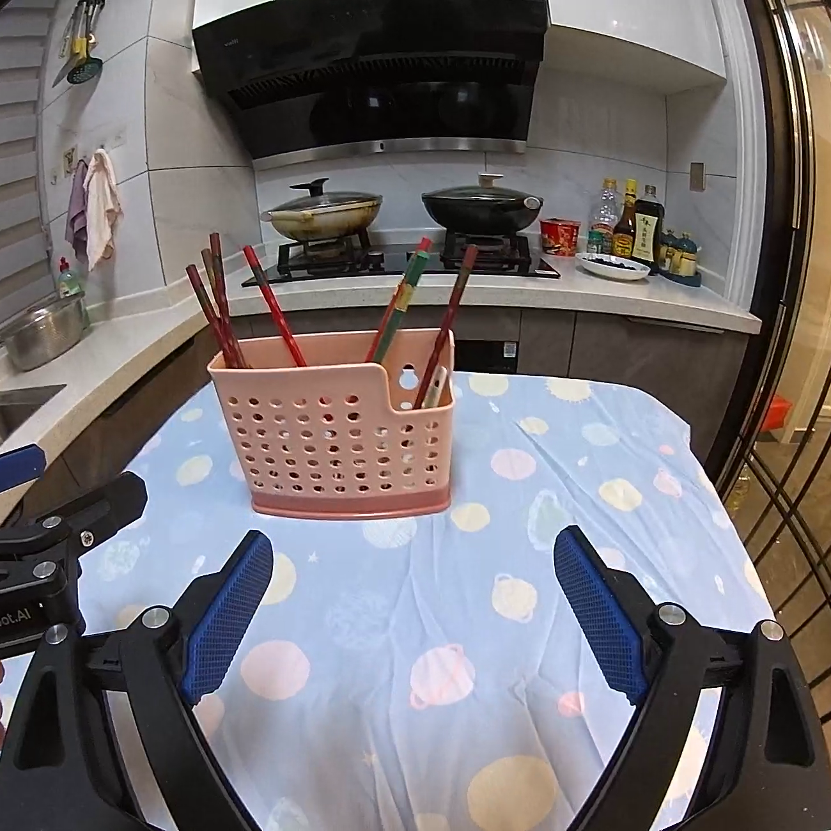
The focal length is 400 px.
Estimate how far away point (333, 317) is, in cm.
79.7
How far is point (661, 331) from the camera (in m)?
0.745
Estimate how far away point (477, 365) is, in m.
0.849
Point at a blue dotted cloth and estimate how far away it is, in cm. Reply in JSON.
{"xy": [413, 676], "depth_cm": 21.9}
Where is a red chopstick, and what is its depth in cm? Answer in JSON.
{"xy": [250, 255], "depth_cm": 28.3}
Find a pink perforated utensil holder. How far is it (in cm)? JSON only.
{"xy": [325, 440], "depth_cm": 29.3}
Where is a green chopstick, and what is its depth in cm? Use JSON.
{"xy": [396, 318], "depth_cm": 22.9}
